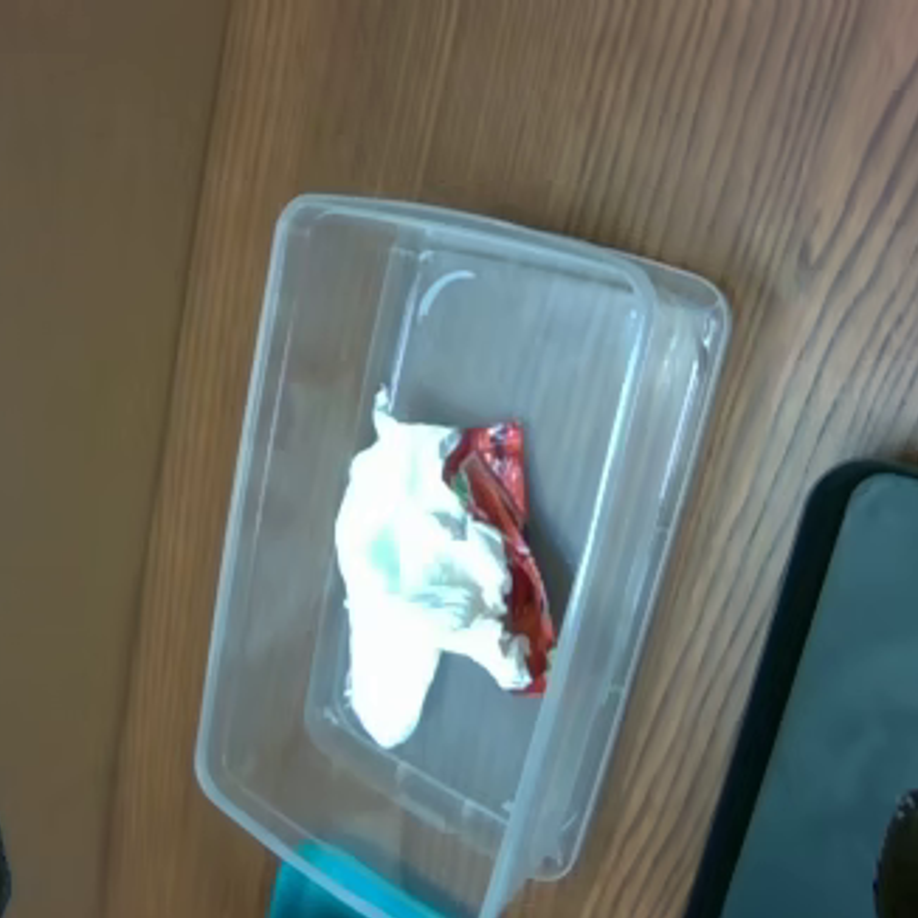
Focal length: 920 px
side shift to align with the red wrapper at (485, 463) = Right 22 millimetres.
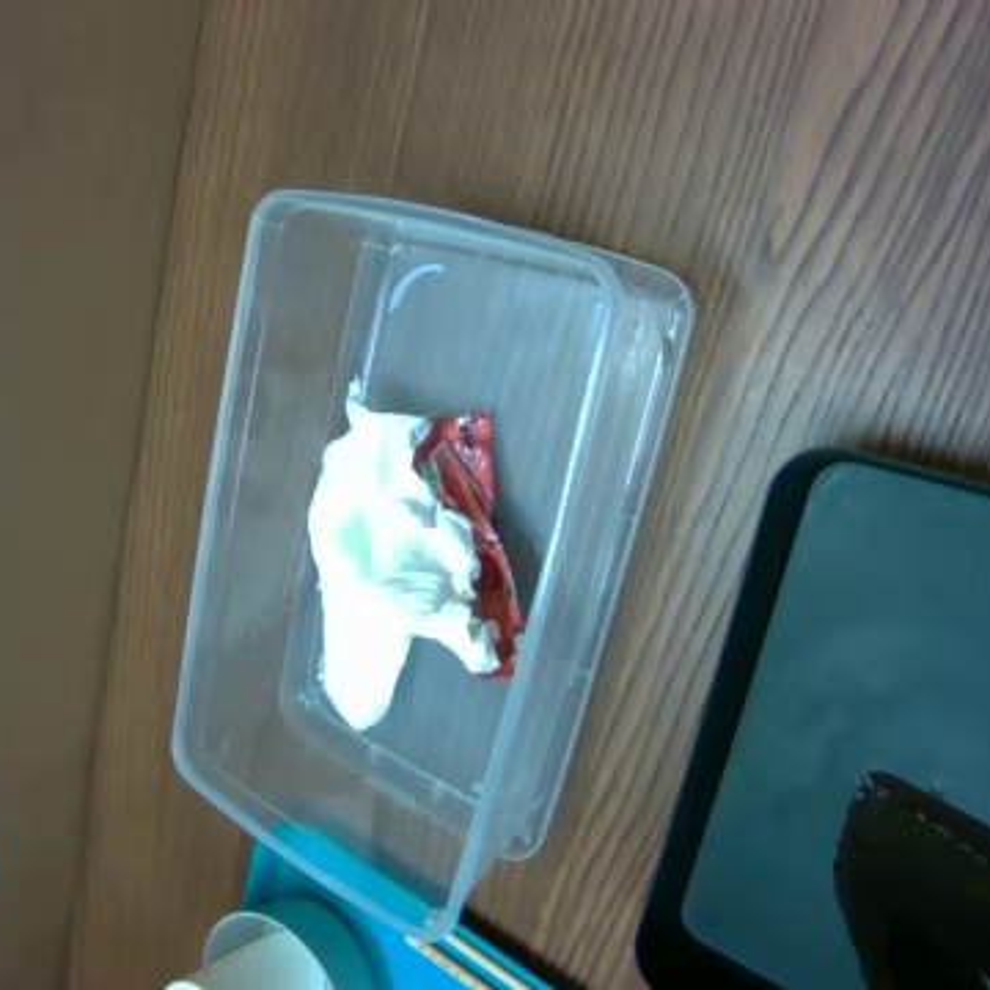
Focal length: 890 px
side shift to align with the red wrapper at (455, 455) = Right 22 millimetres.
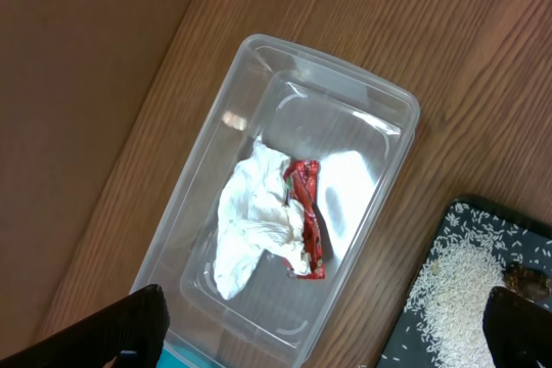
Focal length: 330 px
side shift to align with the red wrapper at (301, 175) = Left 29 millimetres.
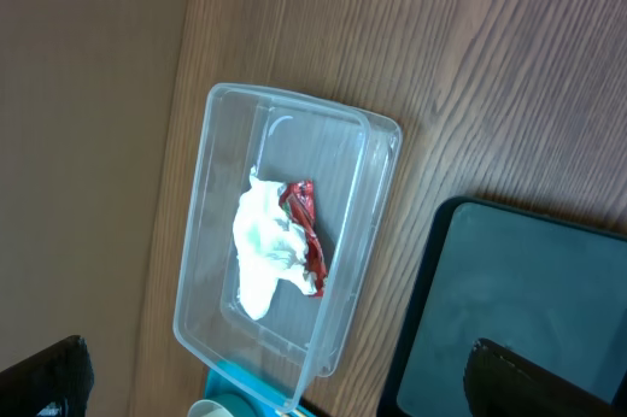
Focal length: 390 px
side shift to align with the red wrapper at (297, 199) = Right 22 millimetres.
